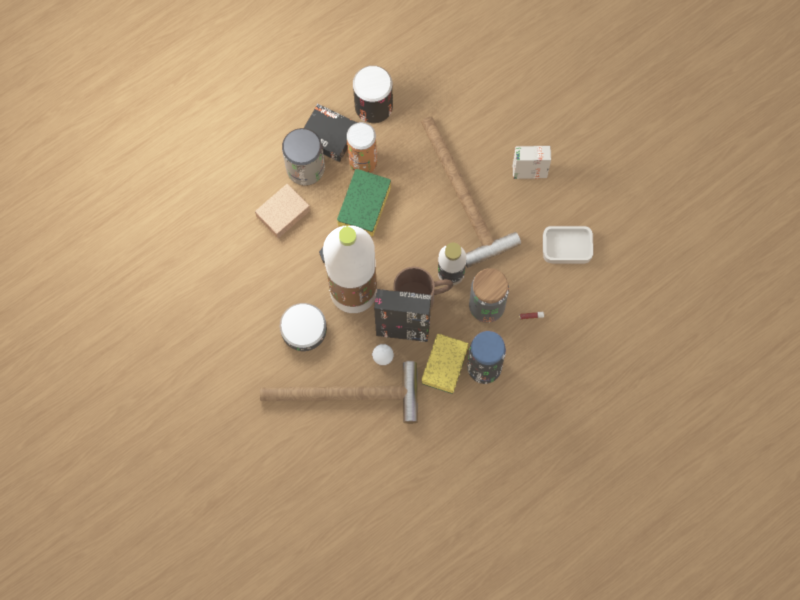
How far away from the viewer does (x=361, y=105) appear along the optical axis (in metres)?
2.879

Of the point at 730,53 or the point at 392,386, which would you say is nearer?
the point at 392,386

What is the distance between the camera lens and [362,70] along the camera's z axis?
2860 mm

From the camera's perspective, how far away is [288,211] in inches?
112.77

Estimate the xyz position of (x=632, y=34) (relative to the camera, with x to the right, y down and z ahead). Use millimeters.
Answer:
(456, -521, 3000)

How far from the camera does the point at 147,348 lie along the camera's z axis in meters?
2.818

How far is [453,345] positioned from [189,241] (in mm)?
538

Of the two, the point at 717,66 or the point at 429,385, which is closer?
the point at 429,385

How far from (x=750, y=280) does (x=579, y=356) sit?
0.355m

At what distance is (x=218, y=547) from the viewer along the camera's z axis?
270.9cm

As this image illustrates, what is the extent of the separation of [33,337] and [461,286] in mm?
797

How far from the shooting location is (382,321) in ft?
8.936

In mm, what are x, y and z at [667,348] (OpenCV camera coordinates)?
(492, 89, 2812)

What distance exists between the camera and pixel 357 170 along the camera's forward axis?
2.883m

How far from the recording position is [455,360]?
277.7 centimetres

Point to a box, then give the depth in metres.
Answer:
(531,162), 2.835 metres

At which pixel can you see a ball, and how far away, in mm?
[383, 354], 2773 mm

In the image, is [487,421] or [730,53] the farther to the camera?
[730,53]

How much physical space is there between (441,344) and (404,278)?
0.141 m
